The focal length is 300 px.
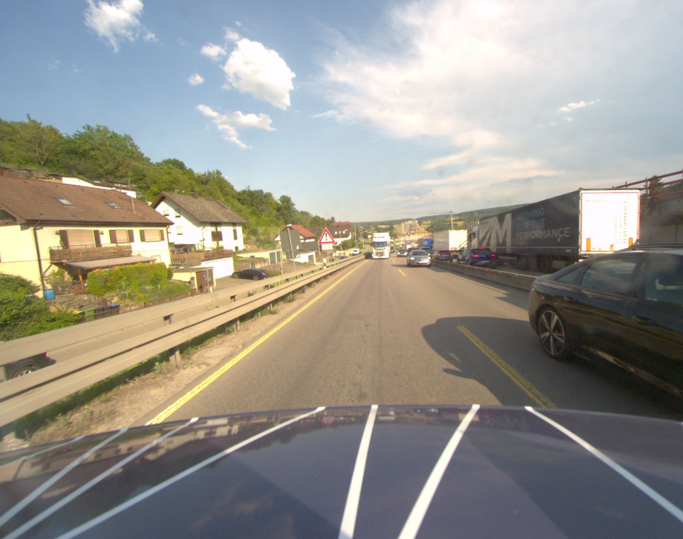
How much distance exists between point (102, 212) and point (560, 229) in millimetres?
36029

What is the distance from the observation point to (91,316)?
68.4 ft

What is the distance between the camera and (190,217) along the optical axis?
5066 centimetres

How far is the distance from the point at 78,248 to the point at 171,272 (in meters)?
7.15

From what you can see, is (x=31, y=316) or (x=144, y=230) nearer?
(x=31, y=316)

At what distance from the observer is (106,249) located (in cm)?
2732

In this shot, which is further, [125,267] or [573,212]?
[125,267]

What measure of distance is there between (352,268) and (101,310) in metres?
17.5

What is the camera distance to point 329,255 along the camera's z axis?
72.6 m

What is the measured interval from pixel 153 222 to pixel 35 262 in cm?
1019

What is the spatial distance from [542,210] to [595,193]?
11.4 feet

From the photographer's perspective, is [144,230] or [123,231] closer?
[123,231]

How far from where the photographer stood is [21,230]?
24.2m

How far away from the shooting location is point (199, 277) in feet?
107

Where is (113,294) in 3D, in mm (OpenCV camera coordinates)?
(-17127, 1861, 25240)

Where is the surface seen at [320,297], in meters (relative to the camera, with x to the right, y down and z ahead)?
(-0.69, 1.03, 11.27)

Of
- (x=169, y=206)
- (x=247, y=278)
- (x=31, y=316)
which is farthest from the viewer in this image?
(x=169, y=206)

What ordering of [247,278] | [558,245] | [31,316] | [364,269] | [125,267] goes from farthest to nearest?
[247,278]
[125,267]
[364,269]
[31,316]
[558,245]

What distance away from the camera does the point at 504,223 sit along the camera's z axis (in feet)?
65.1

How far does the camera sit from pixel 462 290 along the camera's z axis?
10.9 meters

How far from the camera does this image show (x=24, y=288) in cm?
2053

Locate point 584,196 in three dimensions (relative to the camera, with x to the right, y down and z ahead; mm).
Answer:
(10477, -3138, 11600)

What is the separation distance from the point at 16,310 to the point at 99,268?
28.6 ft
